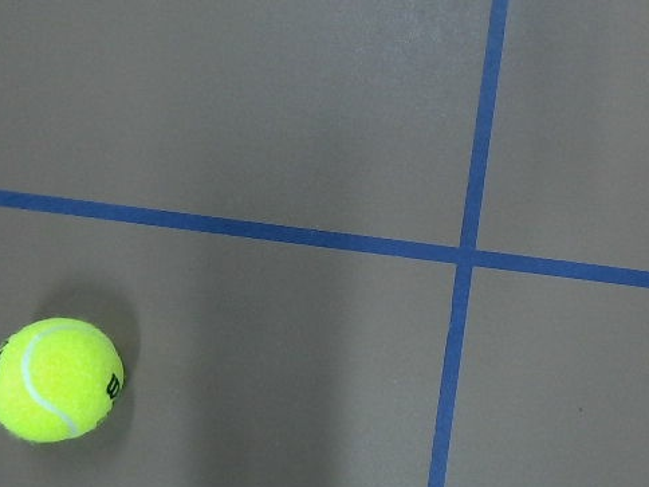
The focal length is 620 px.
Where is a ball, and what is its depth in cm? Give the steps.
Location: (55, 373)
Opposite edges: (26, 326), (81, 435)
Apparent span = sqrt((81 - 26)**2 + (435 - 326)**2) = 122 px
Real span ~ 6.6 cm
Distance = focal length * real span / apparent span = 620 * 6.6 / 122 = 33.5 cm
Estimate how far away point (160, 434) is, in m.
0.383
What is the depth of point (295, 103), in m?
0.383
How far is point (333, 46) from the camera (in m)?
0.382
